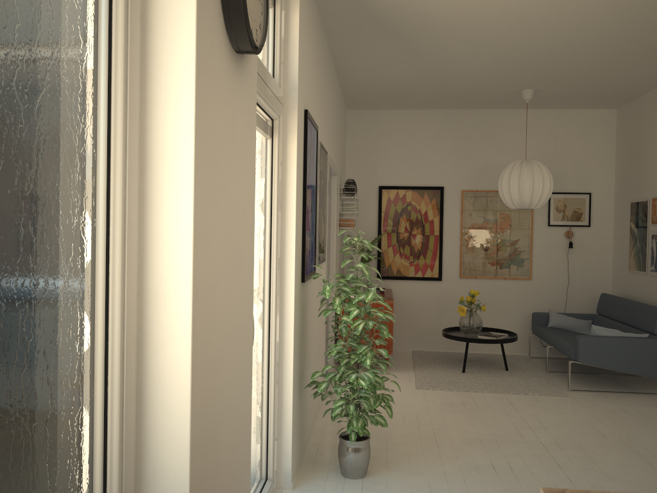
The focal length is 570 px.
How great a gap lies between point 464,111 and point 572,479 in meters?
4.59

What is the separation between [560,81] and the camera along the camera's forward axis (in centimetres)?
550

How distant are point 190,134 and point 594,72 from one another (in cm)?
485

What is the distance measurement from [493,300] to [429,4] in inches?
159

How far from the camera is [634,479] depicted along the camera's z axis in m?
3.30

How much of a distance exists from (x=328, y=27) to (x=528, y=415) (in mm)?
3321

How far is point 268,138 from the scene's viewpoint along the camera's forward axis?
113 inches

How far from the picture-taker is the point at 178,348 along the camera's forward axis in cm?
141

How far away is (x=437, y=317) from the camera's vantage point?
688 centimetres

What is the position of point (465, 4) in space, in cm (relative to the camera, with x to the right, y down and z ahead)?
(89, -155, 372)

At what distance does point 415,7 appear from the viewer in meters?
3.77

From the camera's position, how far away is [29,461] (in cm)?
105

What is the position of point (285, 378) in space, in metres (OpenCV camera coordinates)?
(-0.23, 0.73, 3.07)

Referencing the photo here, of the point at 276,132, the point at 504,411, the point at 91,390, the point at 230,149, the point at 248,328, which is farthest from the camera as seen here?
the point at 504,411

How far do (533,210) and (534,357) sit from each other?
5.60ft

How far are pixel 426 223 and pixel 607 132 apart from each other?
7.69ft

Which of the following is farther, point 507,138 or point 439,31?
point 507,138

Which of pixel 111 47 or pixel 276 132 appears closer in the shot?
pixel 111 47

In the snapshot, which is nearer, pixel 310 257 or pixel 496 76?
pixel 310 257

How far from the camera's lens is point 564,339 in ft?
18.3

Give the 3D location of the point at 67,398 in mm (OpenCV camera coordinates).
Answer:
(-538, 322, 1172)

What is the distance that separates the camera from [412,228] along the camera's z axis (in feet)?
22.5

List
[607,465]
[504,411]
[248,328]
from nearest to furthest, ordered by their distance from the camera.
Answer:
[248,328]
[607,465]
[504,411]
